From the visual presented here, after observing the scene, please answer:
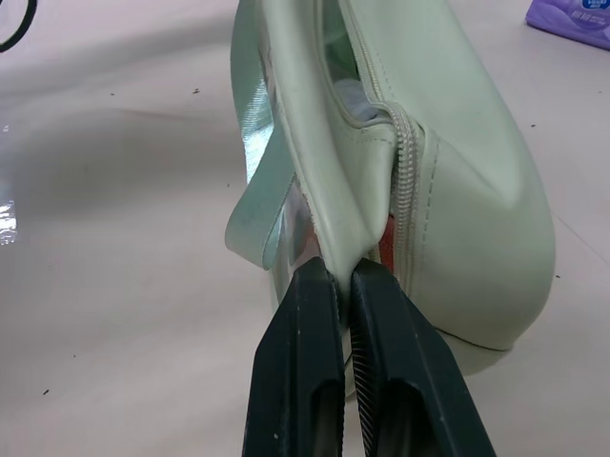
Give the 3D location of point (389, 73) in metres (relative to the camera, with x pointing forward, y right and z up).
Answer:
(0.126, 0.030, 0.053)

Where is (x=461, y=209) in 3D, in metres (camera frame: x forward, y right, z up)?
(0.106, 0.046, 0.006)

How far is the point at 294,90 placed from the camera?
94 mm

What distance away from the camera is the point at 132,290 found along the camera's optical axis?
0.231 m

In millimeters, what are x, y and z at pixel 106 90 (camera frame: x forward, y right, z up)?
(351, -184, 131)

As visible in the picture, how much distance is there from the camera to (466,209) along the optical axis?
10.7 cm

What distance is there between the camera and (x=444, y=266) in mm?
109

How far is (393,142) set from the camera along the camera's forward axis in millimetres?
98

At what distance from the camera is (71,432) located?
0.609 feet

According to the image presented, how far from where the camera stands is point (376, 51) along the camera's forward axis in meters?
0.127

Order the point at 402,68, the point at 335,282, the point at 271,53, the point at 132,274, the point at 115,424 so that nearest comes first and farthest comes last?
the point at 335,282 → the point at 271,53 → the point at 402,68 → the point at 115,424 → the point at 132,274

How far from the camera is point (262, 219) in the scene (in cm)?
13.6

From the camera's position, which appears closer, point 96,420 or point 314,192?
point 314,192

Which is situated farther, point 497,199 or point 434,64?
point 434,64

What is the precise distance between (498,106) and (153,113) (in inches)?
11.90

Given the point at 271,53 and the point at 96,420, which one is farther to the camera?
the point at 96,420

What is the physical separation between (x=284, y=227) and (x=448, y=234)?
5.1 cm

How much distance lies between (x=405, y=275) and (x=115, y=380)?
17.3 cm

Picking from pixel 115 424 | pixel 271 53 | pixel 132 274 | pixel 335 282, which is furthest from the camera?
pixel 132 274

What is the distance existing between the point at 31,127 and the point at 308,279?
1.162 feet

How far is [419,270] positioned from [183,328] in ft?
0.513

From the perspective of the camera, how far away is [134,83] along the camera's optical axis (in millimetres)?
357

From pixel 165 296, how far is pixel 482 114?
0.652 ft
